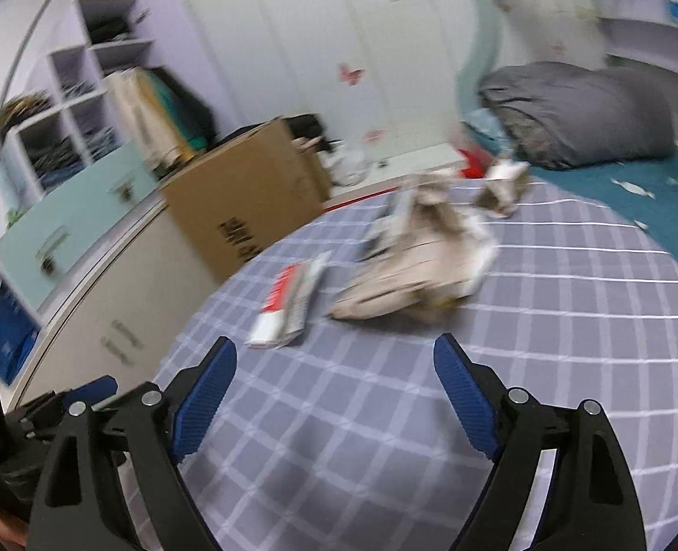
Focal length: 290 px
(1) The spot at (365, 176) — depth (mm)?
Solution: Close to 1337 millimetres.
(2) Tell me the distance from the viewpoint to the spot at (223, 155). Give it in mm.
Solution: Its depth is about 782 millimetres.
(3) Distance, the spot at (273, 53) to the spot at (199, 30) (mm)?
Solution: Somewhere around 459 millimetres.
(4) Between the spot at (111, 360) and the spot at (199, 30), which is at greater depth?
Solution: It's the spot at (199, 30).
